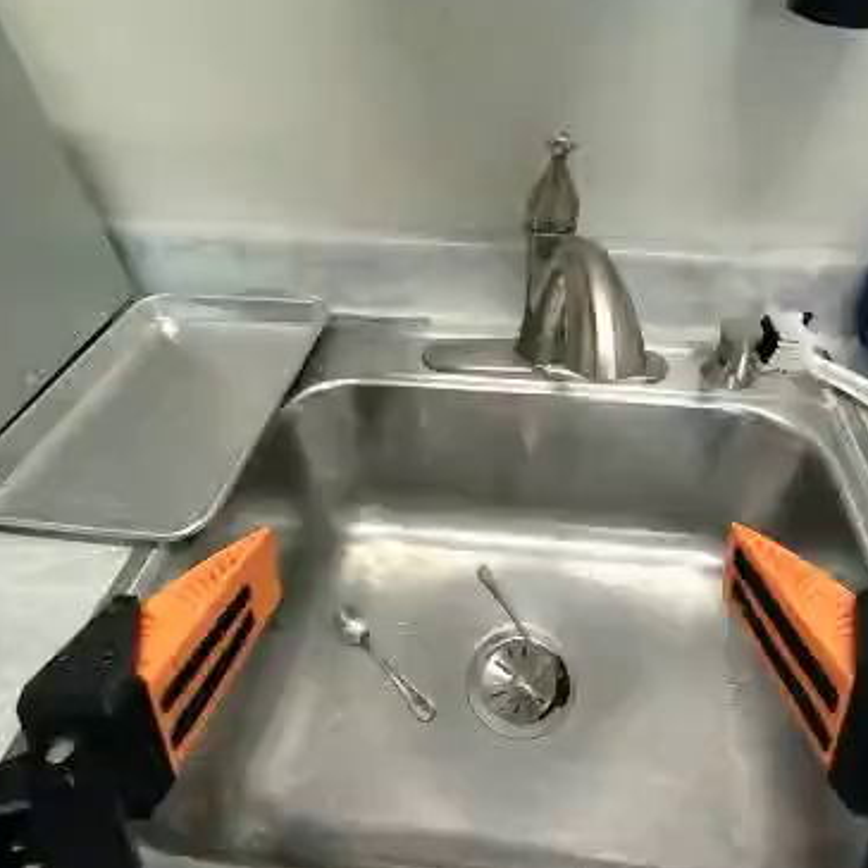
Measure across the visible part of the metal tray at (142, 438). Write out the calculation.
Actual size ~ 31.1 cm
Edges: (50, 531), (283, 298)
Size in the image = sqrt((283 - 50)**2 + (531 - 298)**2) = 330 px
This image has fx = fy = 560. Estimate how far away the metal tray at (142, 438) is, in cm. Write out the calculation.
Distance = focal length * actual size / size in the image = 560 * 31.1 / 330 = 52.8 cm
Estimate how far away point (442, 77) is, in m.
0.50
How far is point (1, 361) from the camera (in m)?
0.47
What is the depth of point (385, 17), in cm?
47.2
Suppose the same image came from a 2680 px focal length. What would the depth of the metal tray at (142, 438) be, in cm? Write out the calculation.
Distance = focal length * actual size / size in the image = 2680 * 31.1 / 330 = 252.6 cm
